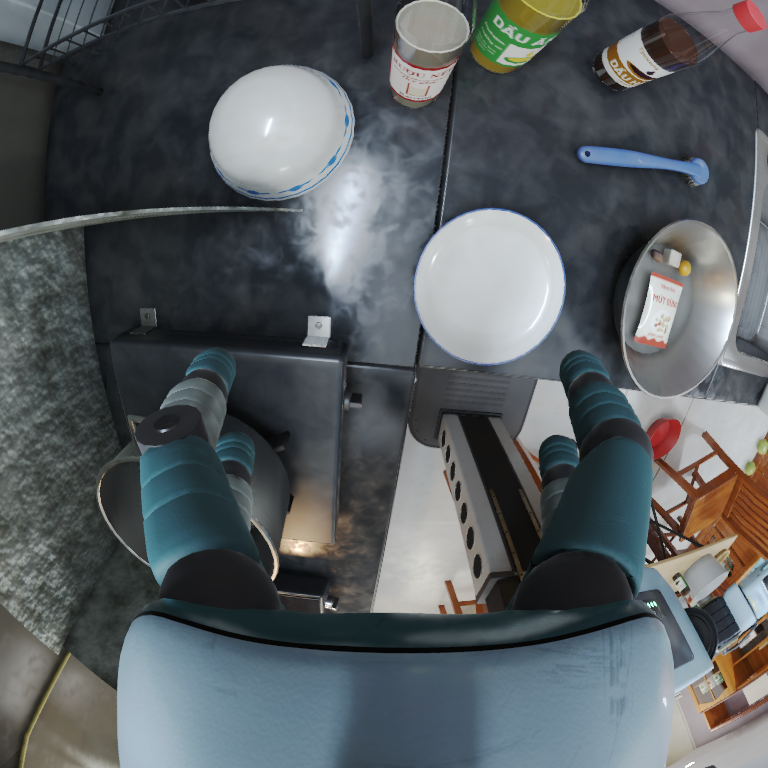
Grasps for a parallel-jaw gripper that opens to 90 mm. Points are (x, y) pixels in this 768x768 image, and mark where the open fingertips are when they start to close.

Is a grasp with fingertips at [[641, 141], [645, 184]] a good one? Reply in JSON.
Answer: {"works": true}

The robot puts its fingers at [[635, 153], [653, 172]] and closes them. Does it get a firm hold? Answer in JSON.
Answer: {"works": false, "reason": "too_narrow"}

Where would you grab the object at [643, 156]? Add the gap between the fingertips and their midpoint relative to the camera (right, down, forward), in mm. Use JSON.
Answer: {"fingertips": [[643, 149], [645, 176]], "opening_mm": 41, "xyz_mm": [367, -310, 331]}

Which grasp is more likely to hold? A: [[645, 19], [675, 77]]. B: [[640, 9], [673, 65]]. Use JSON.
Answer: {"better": "A", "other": "finger_hits_object"}

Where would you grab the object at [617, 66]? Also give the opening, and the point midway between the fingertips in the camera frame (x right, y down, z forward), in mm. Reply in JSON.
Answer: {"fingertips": [[642, 17], [682, 79]], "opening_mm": 85, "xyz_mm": [313, -376, 169]}

